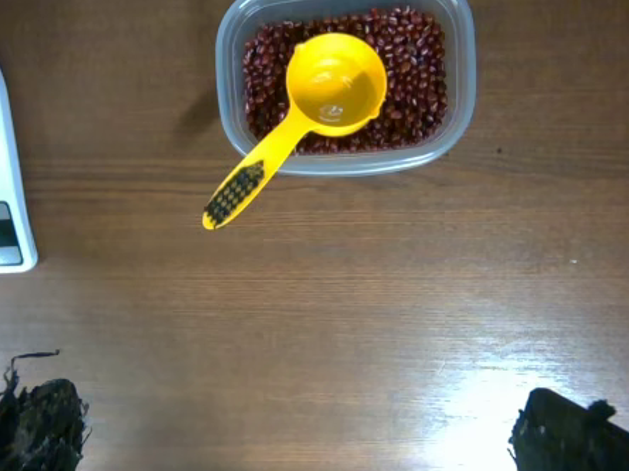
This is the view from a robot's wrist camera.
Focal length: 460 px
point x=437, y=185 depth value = 365 millimetres
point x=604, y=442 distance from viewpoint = 72 millimetres
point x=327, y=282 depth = 382 millimetres
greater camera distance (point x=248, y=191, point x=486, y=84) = point x=486, y=84
